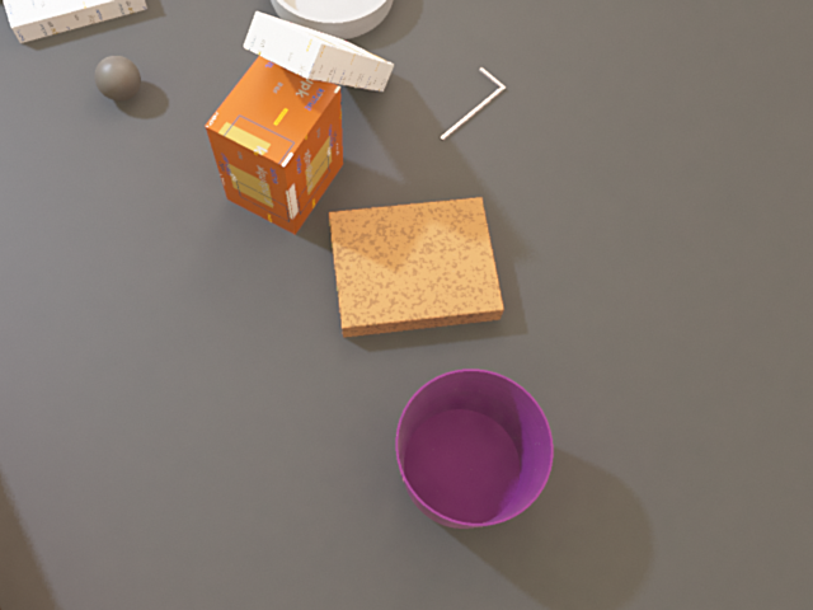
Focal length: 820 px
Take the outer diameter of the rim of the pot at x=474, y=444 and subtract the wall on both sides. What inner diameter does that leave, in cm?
10.8
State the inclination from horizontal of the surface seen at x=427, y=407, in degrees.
84
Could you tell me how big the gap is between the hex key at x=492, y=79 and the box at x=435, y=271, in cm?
7.5
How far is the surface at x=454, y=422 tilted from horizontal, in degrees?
0
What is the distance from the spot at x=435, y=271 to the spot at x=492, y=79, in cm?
22.2
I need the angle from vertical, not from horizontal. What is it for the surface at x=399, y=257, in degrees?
90
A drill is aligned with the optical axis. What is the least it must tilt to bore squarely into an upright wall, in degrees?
68
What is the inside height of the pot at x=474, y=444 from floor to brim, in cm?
7.7
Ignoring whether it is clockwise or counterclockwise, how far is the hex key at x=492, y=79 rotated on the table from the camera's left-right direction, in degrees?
45
